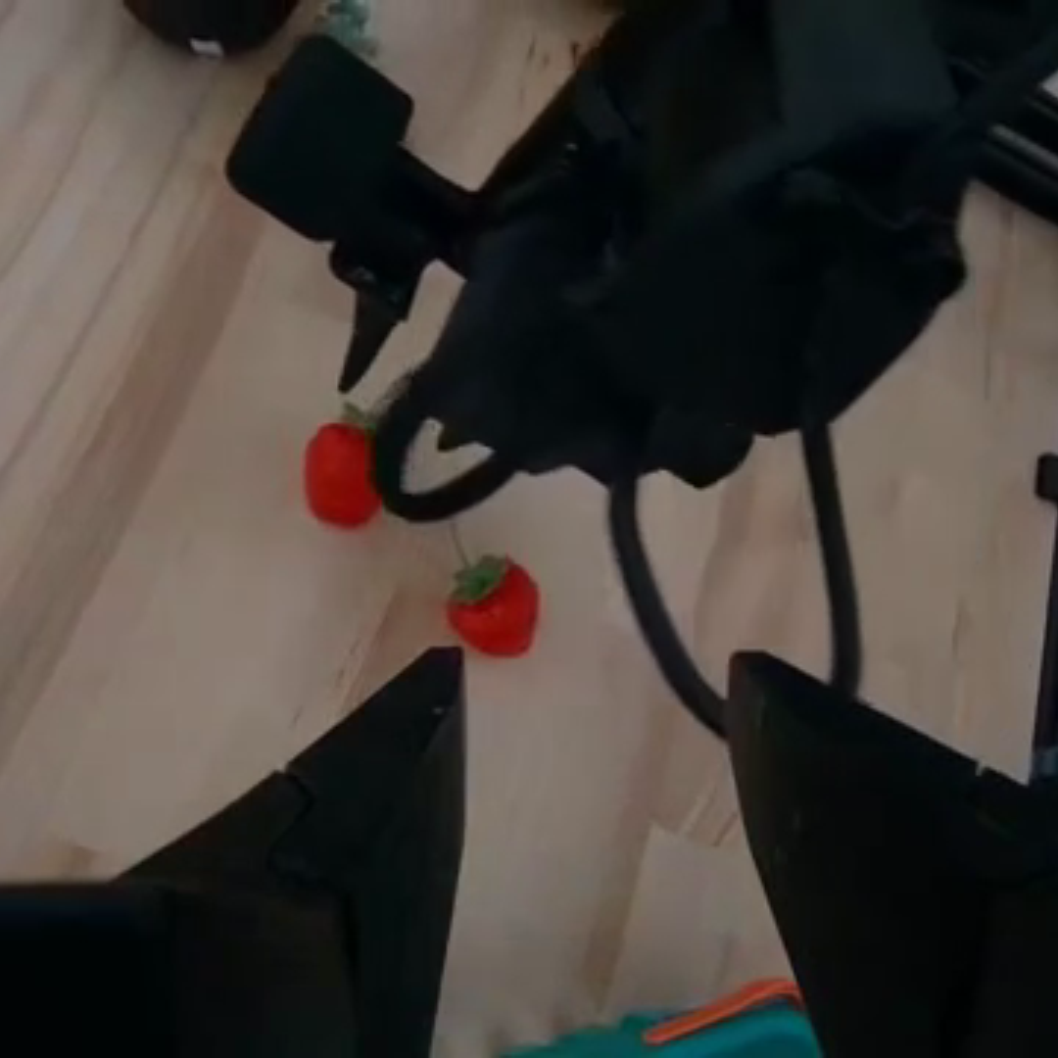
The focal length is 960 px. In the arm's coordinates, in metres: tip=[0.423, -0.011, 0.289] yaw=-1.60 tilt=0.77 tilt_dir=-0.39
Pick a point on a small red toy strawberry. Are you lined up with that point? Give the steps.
Small red toy strawberry: pixel (495, 589)
Where the gripper would land if lowered straight down: (301, 840)
Error right in the picture ≈ 0.066 m
Error up in the picture ≈ 0.097 m
Picture right, in the arm's axes = (cos(yaw), sin(yaw)) = (cos(-1.60), sin(-1.60)) = (-0.029, -1.000)
Picture up, in the arm's axes = (-sin(yaw), cos(yaw)) = (1.000, -0.029)
Move = error right · picture right + error up · picture up = 0.066 · (-0.029, -1.000) + 0.097 · (1.000, -0.029) = (0.095, -0.069) m
Goal = tip + move = (0.423, -0.011) + (0.095, -0.069) = (0.518, -0.080) m
Distance to move = √(0.095² + (-0.069)²) = 0.117 m
Lined up (within 0.02 m)? 0.117 ≥ 0.02, so no
